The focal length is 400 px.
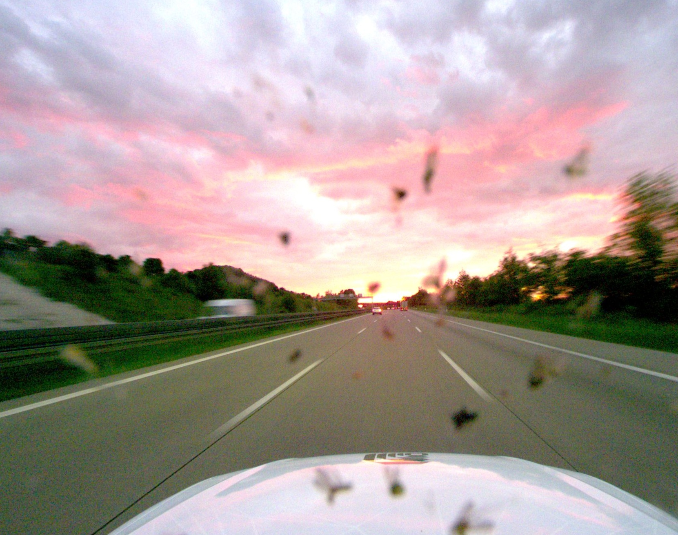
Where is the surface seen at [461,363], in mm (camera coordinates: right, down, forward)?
(3268, 2525, 9988)

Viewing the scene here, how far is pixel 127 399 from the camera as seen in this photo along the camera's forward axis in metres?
7.24

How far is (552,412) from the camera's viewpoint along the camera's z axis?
16.5 feet

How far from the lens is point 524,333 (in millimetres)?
19034

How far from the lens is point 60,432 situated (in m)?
5.40

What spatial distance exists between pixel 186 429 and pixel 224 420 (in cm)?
48

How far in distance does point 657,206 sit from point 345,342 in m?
21.7

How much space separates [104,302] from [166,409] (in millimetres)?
58790

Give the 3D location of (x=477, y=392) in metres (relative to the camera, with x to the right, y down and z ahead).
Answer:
(2.44, 2.15, 6.49)

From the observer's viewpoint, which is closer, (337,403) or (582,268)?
(337,403)

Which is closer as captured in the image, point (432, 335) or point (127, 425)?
point (127, 425)

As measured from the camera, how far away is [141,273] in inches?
3034

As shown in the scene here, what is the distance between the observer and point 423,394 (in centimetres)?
654

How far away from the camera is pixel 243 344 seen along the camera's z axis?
17.6 m

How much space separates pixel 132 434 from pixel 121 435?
0.38 feet

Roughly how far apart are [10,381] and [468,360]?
10.2 m

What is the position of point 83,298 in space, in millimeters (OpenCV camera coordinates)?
(-32464, 4360, 56133)

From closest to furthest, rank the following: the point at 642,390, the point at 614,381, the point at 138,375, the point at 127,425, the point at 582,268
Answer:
the point at 127,425
the point at 642,390
the point at 614,381
the point at 138,375
the point at 582,268

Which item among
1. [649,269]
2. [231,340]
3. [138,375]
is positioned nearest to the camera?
[138,375]

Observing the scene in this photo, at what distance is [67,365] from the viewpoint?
10.7m

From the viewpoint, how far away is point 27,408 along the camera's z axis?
271 inches

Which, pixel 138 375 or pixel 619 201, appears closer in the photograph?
pixel 138 375

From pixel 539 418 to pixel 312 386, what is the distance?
4257 mm
